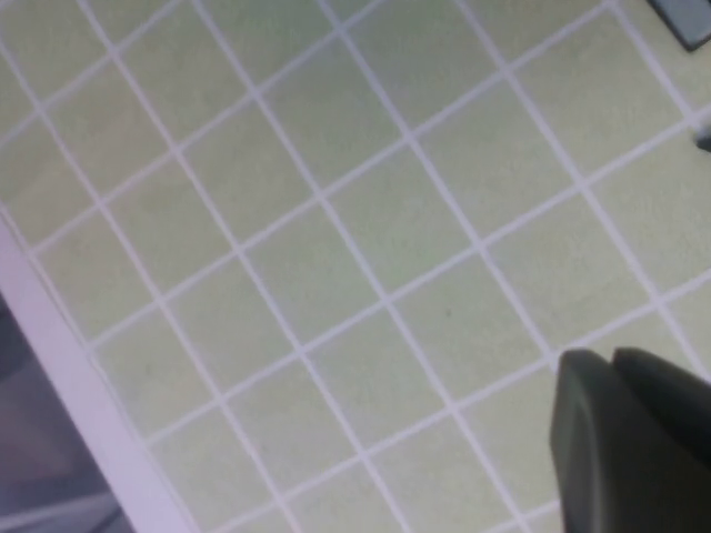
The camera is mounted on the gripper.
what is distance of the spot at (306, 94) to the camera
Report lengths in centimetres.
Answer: 27.6 cm.
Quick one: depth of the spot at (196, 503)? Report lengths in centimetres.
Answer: 29.8 cm.
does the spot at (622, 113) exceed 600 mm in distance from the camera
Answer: No.
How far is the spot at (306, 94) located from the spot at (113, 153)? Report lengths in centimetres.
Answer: 9.2 cm.
